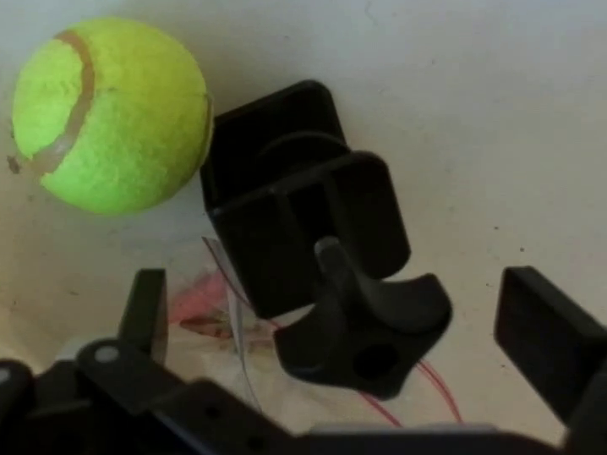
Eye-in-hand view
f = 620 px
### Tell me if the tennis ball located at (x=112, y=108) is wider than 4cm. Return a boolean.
true

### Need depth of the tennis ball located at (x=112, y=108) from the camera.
The camera is 170mm from the tennis ball located at (x=112, y=108).

